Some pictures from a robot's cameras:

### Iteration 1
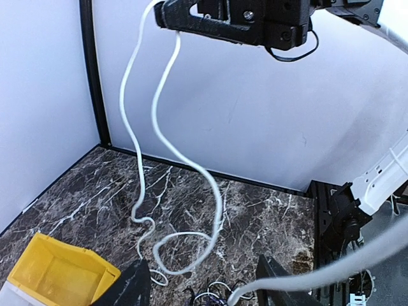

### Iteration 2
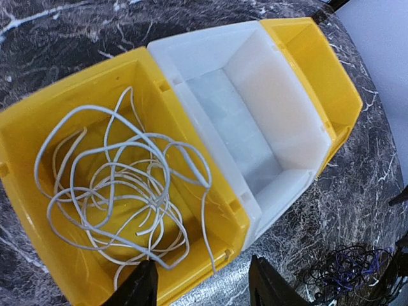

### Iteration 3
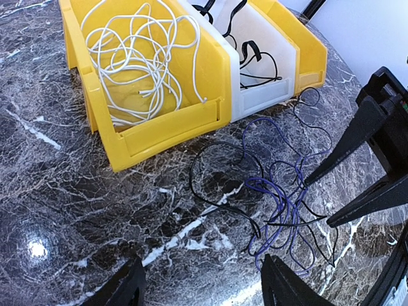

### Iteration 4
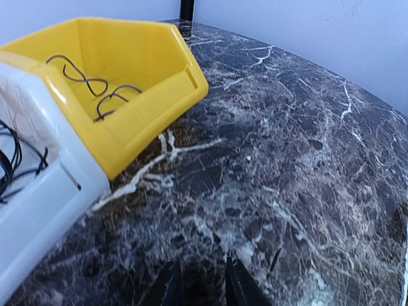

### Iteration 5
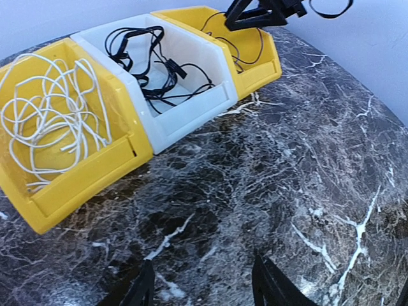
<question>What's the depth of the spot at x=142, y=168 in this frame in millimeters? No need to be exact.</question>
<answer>Around 207 millimeters.</answer>
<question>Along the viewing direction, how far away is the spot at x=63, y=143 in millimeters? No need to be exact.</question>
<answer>Around 200 millimeters.</answer>
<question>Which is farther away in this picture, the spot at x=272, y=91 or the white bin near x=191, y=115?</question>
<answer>The spot at x=272, y=91.</answer>
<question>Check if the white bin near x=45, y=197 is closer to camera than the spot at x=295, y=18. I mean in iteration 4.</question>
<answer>Yep.</answer>
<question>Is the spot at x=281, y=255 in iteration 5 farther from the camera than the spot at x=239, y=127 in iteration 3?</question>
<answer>Nope.</answer>
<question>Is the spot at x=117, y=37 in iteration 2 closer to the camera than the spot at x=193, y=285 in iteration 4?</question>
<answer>Nope.</answer>
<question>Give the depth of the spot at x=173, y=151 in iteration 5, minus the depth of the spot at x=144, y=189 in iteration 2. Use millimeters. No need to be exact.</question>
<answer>39 millimeters.</answer>
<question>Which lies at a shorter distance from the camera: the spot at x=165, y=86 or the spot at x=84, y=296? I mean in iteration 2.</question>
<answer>The spot at x=84, y=296.</answer>
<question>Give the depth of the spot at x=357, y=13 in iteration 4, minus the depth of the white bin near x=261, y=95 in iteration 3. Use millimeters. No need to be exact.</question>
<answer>88 millimeters.</answer>
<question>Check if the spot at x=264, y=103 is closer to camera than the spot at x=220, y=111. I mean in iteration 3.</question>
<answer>Nope.</answer>
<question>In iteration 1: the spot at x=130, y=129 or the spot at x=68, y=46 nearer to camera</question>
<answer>The spot at x=68, y=46.</answer>
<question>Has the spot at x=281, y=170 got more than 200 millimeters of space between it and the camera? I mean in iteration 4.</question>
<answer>Nope.</answer>
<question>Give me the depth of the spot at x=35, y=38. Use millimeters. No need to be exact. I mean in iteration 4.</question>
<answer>Around 157 millimeters.</answer>
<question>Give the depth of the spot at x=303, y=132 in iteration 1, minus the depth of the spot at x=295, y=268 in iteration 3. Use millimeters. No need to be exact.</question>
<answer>323 millimeters.</answer>
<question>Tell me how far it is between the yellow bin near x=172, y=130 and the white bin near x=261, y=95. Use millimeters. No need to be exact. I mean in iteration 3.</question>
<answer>Around 114 millimeters.</answer>
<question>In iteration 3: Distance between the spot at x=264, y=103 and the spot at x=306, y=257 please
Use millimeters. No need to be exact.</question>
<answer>Around 181 millimeters.</answer>
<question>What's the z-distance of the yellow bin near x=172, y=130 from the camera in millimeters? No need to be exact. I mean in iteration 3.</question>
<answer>Around 174 millimeters.</answer>
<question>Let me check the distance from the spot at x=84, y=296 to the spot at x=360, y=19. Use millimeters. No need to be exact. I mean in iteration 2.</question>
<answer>Around 837 millimeters.</answer>
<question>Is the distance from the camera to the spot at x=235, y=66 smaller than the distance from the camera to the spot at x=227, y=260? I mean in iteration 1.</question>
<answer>Nope.</answer>
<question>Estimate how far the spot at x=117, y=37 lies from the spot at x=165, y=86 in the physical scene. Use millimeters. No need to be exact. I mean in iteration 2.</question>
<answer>Around 135 millimeters.</answer>
